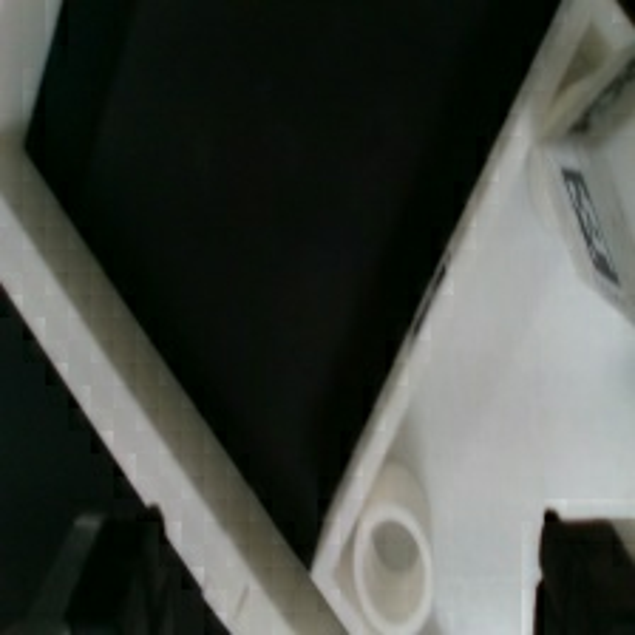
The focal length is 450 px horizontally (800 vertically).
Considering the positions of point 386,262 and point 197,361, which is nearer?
point 386,262

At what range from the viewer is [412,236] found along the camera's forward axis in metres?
0.197

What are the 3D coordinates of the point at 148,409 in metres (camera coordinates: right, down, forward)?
(-0.078, 0.025, 0.203)

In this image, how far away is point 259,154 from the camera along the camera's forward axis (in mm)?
208

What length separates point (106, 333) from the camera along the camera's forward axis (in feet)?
0.686

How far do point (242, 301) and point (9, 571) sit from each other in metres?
0.176

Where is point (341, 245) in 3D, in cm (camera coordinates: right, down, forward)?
(0.9, -1.7, 20.4)

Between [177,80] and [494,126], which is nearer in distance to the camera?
[494,126]

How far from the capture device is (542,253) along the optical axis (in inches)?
7.23

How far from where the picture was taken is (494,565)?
202 mm

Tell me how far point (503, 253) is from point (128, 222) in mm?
177

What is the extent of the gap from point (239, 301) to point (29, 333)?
0.396ft

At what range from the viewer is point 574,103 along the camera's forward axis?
0.492ft

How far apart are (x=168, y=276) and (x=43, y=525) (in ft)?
0.383

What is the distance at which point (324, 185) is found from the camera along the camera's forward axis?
0.203 metres

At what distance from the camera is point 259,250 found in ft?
0.698

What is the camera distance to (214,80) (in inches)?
8.21

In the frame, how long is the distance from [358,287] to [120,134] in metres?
0.125

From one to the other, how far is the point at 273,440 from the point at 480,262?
10.8 cm

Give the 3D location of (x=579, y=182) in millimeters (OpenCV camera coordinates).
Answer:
(71, -20, 125)
